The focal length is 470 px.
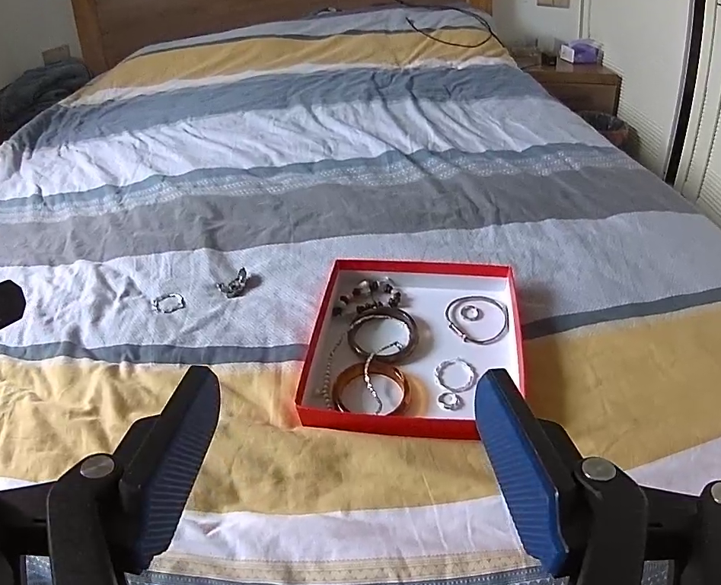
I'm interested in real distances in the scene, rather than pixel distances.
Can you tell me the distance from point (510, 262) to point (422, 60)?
1095 millimetres

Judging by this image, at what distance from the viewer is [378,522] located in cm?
35.0

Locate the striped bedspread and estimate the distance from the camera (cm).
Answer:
[261, 161], 85.2 cm

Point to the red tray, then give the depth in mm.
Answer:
(516, 336), 459 mm

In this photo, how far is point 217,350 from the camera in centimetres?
50.4

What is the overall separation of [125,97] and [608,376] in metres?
1.58

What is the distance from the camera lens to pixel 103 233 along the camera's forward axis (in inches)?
27.59

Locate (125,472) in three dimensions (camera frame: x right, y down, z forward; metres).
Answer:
(-0.044, 0.035, 0.076)

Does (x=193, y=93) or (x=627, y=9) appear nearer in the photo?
(x=193, y=93)

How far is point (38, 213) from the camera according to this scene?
787mm

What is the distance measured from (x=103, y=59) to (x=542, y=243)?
2080 mm

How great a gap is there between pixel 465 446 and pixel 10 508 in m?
0.38

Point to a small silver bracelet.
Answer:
[167, 303]

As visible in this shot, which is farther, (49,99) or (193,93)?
(49,99)

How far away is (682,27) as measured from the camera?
1.13 m

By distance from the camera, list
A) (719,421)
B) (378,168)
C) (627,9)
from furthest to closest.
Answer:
(627,9) > (378,168) > (719,421)

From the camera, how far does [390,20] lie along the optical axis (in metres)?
1.52

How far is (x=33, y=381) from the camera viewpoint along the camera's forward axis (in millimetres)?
464

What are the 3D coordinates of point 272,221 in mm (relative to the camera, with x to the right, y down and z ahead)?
(-131, -104, 684)

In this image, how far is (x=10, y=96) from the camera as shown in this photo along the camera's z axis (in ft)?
5.18
